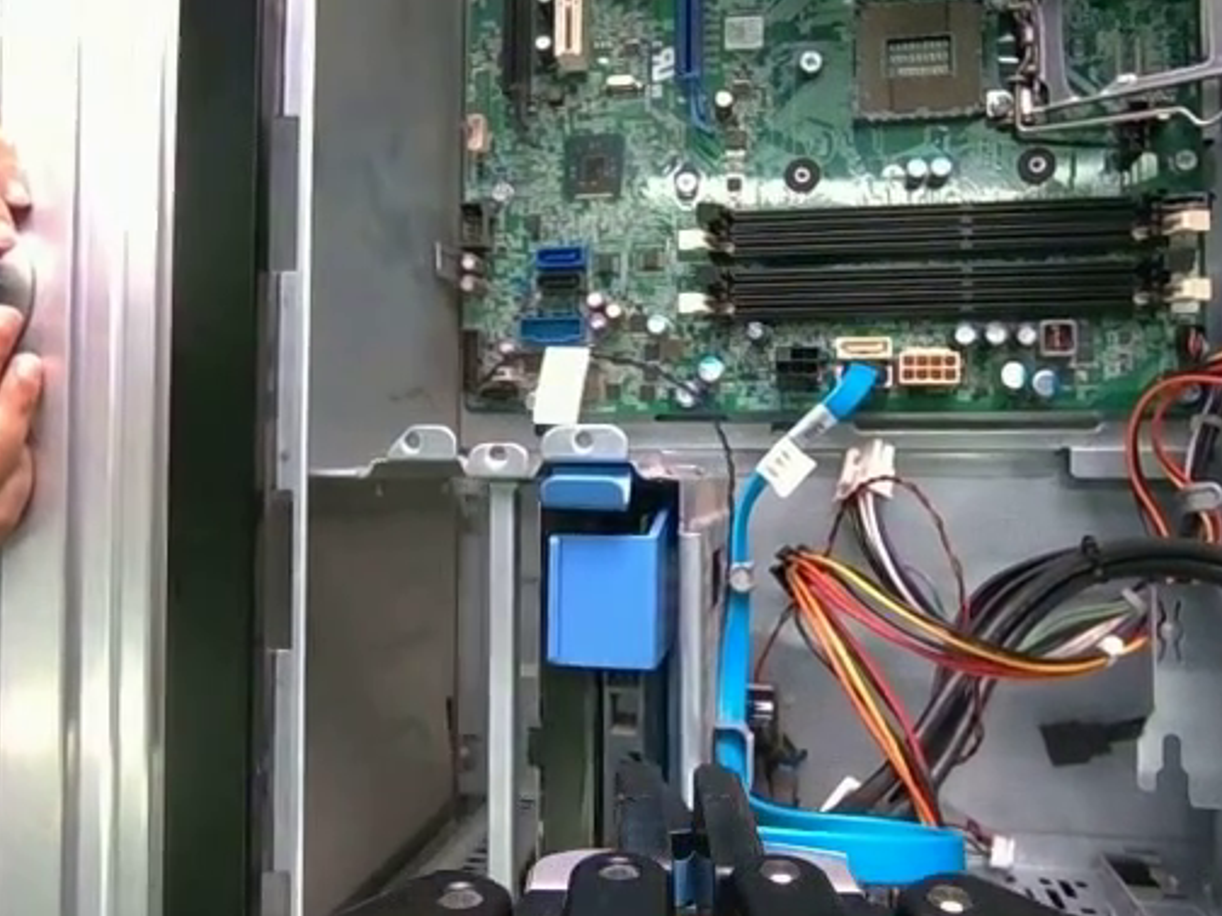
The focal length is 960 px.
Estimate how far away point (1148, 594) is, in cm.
26.2
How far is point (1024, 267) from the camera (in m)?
0.306
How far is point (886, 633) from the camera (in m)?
0.253
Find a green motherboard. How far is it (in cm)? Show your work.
Pixel: (794, 61)
Endpoints: (466, 130), (1196, 130)
Size in the image = 1196 - 466 = 730 px
Real size ~ 24.2 cm
Depth = focal length * real size / size in the image = 960 * 24.2 / 730 = 31.8 cm
